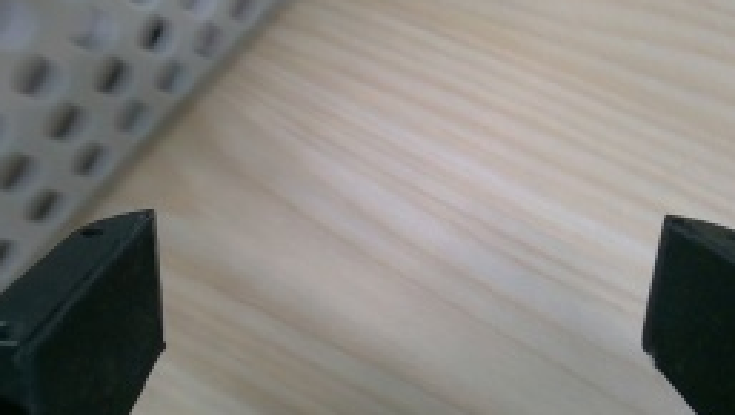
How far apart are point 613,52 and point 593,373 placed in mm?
93

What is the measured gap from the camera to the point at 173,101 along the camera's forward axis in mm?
157

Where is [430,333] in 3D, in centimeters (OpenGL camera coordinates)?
(1.4, -2.8, -14.2)

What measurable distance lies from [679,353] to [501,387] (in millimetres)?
52

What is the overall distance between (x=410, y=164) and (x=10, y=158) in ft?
0.300

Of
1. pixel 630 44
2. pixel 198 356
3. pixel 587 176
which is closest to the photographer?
pixel 198 356

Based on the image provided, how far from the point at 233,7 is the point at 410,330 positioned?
92 millimetres

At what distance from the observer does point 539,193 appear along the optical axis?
0.160m

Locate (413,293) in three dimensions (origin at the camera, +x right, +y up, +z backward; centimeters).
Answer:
(1.0, -2.0, -14.6)

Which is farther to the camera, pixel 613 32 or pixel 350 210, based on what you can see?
pixel 613 32

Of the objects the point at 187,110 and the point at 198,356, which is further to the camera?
the point at 187,110

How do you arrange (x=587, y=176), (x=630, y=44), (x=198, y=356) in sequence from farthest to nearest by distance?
1. (x=630, y=44)
2. (x=587, y=176)
3. (x=198, y=356)

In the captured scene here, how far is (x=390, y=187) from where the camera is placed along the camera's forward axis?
0.158 m

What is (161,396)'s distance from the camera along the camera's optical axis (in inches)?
5.21

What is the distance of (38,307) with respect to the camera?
65 mm

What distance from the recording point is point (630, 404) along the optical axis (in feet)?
0.453

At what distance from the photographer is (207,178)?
156 mm

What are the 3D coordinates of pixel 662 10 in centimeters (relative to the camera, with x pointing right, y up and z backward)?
(8.9, 6.0, -19.0)

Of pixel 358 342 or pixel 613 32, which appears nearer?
pixel 358 342

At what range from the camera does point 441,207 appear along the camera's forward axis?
0.513ft

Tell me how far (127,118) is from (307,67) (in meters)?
0.053

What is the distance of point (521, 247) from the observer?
153mm

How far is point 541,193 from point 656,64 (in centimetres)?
5.8
